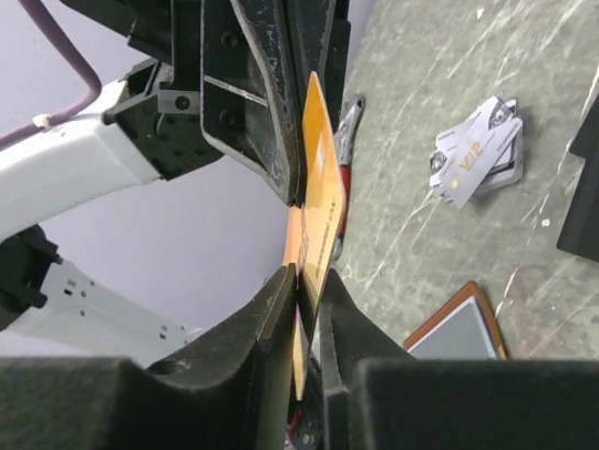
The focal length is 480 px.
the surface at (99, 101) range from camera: 31.9 centimetres.
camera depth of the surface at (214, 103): 19.2 centimetres.
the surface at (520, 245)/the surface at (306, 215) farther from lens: The surface at (520, 245).
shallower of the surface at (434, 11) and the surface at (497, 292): The surface at (497, 292).
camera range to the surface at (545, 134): 34.8 centimetres.
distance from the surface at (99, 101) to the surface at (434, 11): 42.3 centimetres.
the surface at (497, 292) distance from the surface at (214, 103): 26.2 centimetres.
